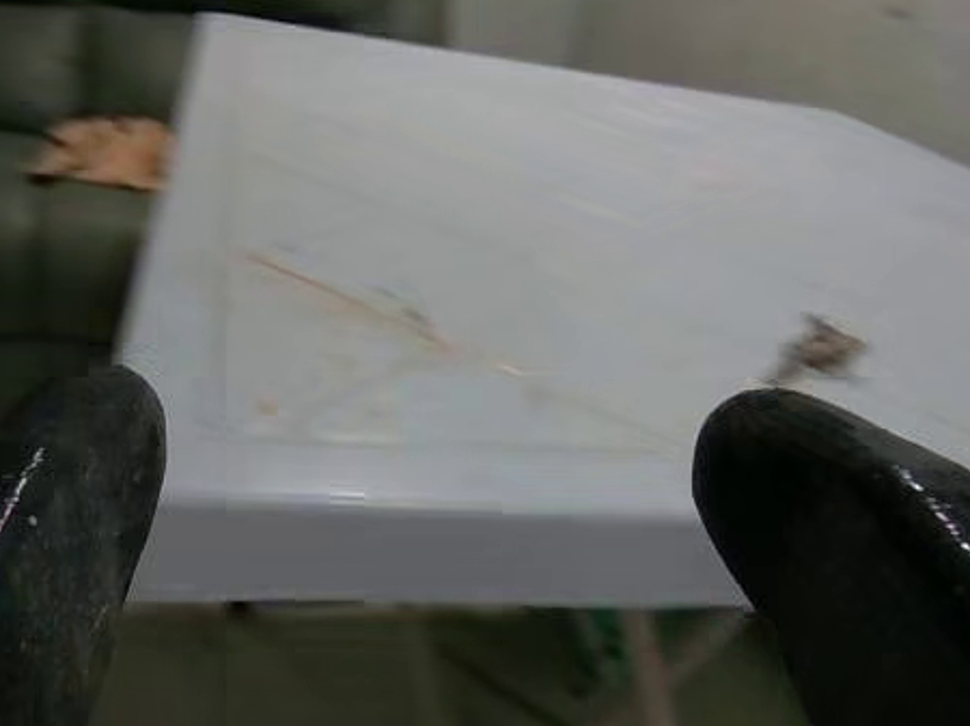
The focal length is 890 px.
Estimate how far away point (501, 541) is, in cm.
26.4
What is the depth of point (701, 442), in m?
0.104
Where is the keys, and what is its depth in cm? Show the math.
Location: (818, 350)
Opposite edges: (787, 344), (842, 378)
Apparent span = √((842 - 787)² + (378 - 344)²) = 65 px
Physical span ≈ 2.7 cm
Distance from the camera = focal length · physical span / apparent span = 890 · 2.7 / 65 = 37.0 cm
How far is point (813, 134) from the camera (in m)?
0.853
